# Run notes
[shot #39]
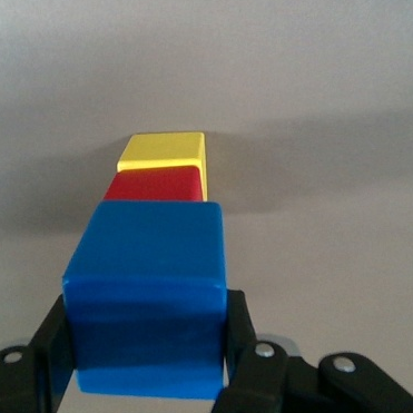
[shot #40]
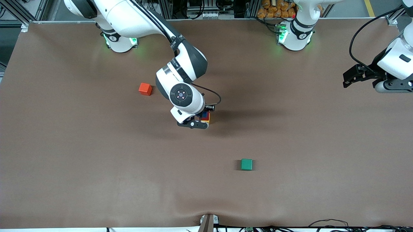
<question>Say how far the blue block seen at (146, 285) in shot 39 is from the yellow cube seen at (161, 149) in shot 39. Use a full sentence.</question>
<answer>Going straight from the blue block seen at (146, 285) in shot 39 to the yellow cube seen at (161, 149) in shot 39 covers 142mm.</answer>
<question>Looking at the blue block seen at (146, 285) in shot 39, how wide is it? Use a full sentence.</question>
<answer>The span of the blue block seen at (146, 285) in shot 39 from edge to edge is 50mm.</answer>
